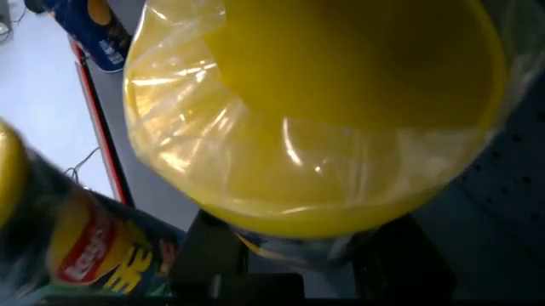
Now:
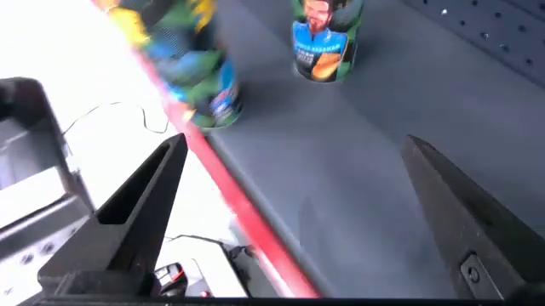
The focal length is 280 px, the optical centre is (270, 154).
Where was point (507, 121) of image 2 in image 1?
out of view
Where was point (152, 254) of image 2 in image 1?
on the gripper
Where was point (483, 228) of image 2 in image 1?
on the gripper
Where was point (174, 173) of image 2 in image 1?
on the gripper
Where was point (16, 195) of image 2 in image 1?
out of view
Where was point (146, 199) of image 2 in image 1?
on the gripper
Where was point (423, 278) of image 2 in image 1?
out of view
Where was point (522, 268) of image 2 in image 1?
on the gripper
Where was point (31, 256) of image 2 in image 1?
out of view
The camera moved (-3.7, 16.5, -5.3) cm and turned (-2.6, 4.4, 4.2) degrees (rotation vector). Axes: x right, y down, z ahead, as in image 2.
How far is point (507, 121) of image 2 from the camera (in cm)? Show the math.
In image 1: out of view, so can't triangulate
Depth ≈ 26.4 cm
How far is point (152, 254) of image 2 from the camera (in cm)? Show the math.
In image 1: it moves with the camera, so can't triangulate
Depth ≈ 9.0 cm
